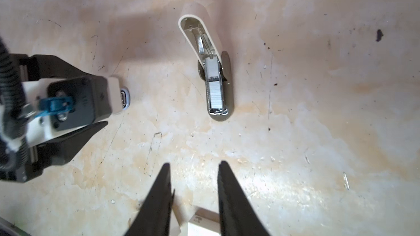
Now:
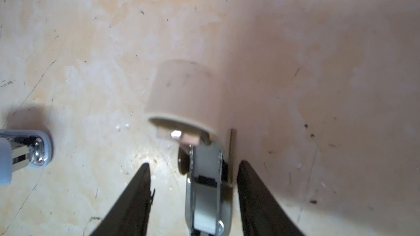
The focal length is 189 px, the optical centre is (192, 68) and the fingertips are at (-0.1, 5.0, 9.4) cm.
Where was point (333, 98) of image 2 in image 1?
[275, 25]
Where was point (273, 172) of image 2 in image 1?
[252, 74]
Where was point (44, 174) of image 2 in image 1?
[125, 115]
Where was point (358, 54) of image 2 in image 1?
[283, 0]
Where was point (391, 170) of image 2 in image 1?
[311, 55]
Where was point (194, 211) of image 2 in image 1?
[210, 99]
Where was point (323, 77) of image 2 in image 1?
[269, 16]
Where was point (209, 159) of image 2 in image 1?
[213, 66]
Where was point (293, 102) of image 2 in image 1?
[256, 33]
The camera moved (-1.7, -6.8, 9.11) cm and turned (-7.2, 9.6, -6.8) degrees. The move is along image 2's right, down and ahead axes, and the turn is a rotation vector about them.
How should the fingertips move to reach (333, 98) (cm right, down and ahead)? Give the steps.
Same point in image 1: (275, 25)
Lens distortion: small
With the camera's turn undone = (275, 25) rotated by (7.2, -9.6, 6.8) degrees = (247, 11)
Parallax in y = 11 - 98 = -87 px
Pixels from centre = 11 - 68 = -57 px
Depth = (focal length * move down - pixels from centre * move ahead) / parallax = (189 * (-6.8) - (-57) * 9.11) / (-87) = (-1285.2 - (-519.27)) / (-87) = -765.93 / (-87) = 8.8 cm
Right of the camera = (x - centre x) * depth / focal length = (333 - 192) * 8.8 / 189 = 6.6 cm
Down from the camera = (y - centre y) * depth / focal length = (98 - 68) * 8.8 / 189 = 1.4 cm
Offset = (right, down, depth) - fingertips = (6.6, 1.4, 8.8) - (-0.1, 5.0, 9.4) = (6.7, -3.6, -0.6) cm
Is that point where the fingertips would close? no
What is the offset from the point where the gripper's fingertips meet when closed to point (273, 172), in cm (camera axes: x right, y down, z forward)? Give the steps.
Same point in image 1: (252, 74)
Lens distortion: small
With the camera's turn undone = (252, 74) rotated by (7.2, -9.6, 6.8) degrees = (219, 55)
Parallax in y = 55 - 172 = -117 px
Pixels from centre = 55 - 68 = -13 px
Depth = (focal length * move down - pixels from centre * move ahead) / parallax = (189 * (-6.8) - (-13) * 9.11) / (-117) = (-1285.2 - (-118.43)) / (-117) = -1166.77 / (-117) = 10.0 cm
Right of the camera: about 4.3 cm
Down from the camera: about 5.2 cm
Offset = (right, down, depth) - fingertips = (4.3, 5.2, 10.0) - (-0.1, 5.0, 9.4) = (4.4, 0.2, 0.6) cm
Is that point where the fingertips would close? maybe
